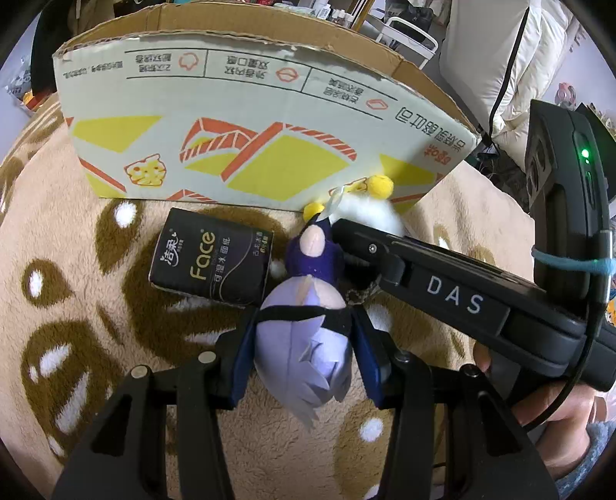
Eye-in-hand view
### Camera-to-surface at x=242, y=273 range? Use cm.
12.1

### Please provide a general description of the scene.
A black gripper holds a purple and lavender plush figure above a beige blanket with brown and white markings. A dark packet labelled "Face" lies beside it, and a large printed cardboard box stands behind. A hand is visible at the right, near a black device marked "DAS".

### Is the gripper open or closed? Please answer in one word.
Closed

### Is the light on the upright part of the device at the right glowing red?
No, it is glowing green.

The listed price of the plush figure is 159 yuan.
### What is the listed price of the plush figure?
159 yuan

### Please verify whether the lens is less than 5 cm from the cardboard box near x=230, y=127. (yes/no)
No

